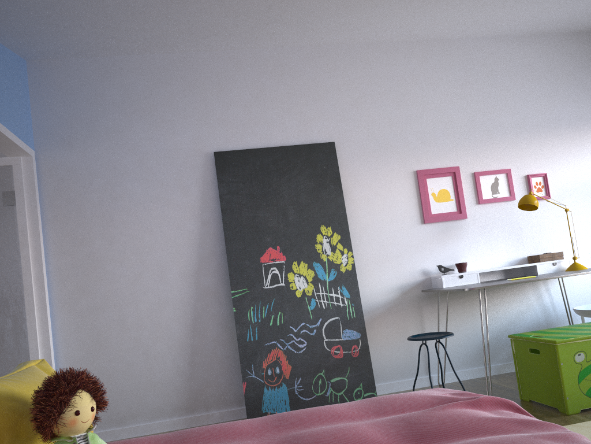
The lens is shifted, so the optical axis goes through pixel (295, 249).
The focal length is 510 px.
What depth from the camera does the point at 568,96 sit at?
4.48 meters

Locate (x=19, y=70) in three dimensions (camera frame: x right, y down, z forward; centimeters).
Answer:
(-195, -127, 362)

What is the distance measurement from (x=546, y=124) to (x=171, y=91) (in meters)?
3.17

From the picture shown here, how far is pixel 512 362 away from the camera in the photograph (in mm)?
4155

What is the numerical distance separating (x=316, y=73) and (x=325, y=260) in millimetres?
1532

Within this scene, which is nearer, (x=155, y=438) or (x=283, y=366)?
(x=155, y=438)

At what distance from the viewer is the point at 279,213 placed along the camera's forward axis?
3892 millimetres

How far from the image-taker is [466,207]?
13.9 ft

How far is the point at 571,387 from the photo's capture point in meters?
2.87

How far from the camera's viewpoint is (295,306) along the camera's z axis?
3775 millimetres

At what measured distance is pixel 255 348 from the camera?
3.68 meters

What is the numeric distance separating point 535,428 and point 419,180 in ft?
9.79

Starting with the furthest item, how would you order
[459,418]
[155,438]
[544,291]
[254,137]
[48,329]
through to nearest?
[544,291] → [254,137] → [48,329] → [155,438] → [459,418]

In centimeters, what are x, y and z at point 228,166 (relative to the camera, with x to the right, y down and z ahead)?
(-51, -64, 390)

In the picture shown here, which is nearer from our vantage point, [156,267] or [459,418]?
[459,418]

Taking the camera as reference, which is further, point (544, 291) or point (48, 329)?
point (544, 291)

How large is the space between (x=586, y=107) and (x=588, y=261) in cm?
136

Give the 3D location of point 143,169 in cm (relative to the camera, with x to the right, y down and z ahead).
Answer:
(-114, -61, 385)

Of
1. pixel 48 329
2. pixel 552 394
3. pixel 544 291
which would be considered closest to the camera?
pixel 552 394

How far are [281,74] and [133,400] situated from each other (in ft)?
8.94

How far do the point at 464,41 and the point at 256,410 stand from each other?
11.4ft

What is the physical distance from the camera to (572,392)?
286 cm

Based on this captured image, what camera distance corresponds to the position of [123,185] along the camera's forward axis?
12.5ft
